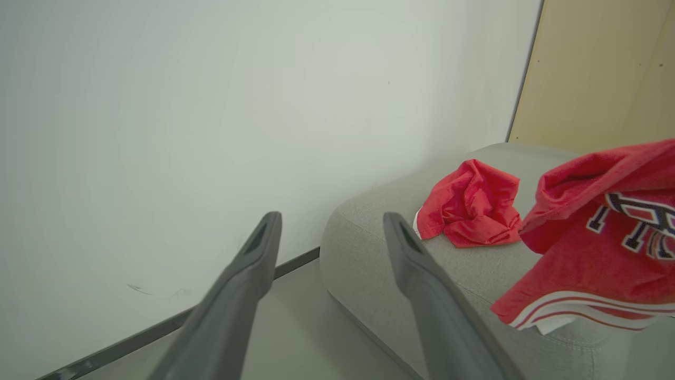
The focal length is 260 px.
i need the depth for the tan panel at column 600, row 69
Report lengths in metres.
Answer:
About 1.189 m.
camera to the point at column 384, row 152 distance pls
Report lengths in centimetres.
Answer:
About 104.1 cm.
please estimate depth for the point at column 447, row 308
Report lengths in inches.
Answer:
About 2.4 in.
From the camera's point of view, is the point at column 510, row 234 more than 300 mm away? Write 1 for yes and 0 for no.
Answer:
1
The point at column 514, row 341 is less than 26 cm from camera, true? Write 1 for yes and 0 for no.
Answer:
0
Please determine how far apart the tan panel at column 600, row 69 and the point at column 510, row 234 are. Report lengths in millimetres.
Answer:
About 1450 mm.
